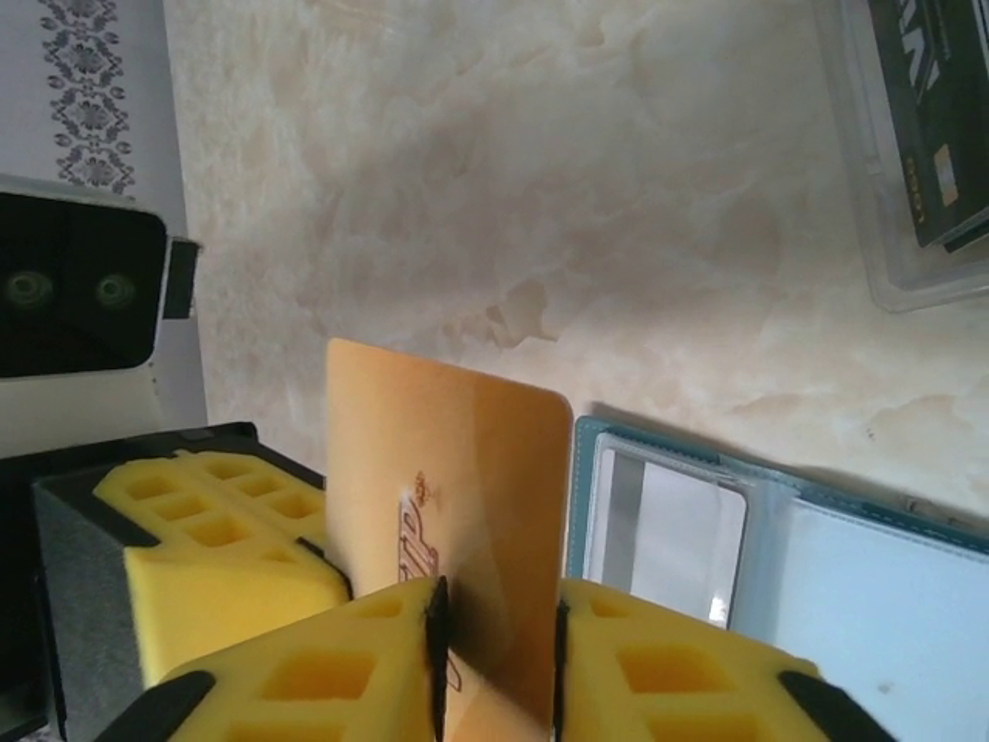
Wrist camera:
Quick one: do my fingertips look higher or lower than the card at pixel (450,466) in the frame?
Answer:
In the frame, the fingertips appear lower than the card at pixel (450,466).
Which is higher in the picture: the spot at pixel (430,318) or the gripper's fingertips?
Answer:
In the picture, the spot at pixel (430,318) appears higher than the gripper's fingertips.
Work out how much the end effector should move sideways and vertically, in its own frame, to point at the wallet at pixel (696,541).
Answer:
The sideways and vertical offset from the gripper's axis to the wallet at pixel (696,541) is 6.5 centimetres right and 6.1 centimetres down.
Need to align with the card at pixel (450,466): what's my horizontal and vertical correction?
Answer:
To line the gripper up with the card at pixel (450,466), it should move 0.7 centimetres left and 2.4 centimetres up.
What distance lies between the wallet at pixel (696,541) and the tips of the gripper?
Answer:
Right now, the wallet at pixel (696,541) is 12.3 centimetres from the gripper tips.
